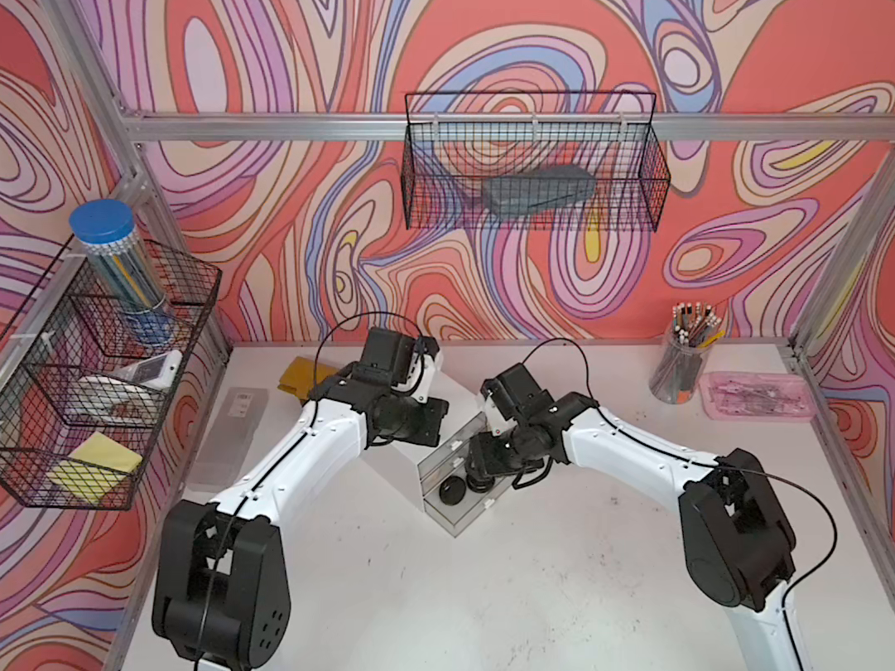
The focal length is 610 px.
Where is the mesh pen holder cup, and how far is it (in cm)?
(678, 370), 108.4 cm
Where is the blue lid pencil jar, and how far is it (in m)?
(108, 230), 0.711 m
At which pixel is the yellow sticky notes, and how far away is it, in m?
(98, 465), 0.639 m
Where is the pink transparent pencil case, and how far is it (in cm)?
(726, 396), 113.3 cm
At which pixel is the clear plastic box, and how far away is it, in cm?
(243, 407), 109.0 cm
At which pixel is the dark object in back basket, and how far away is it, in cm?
(556, 182), 89.2 cm
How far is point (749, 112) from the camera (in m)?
0.920
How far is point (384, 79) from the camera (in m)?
0.886
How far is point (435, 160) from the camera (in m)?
0.981
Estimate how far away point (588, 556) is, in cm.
93.8
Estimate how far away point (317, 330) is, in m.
1.242
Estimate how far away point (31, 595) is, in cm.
74.8
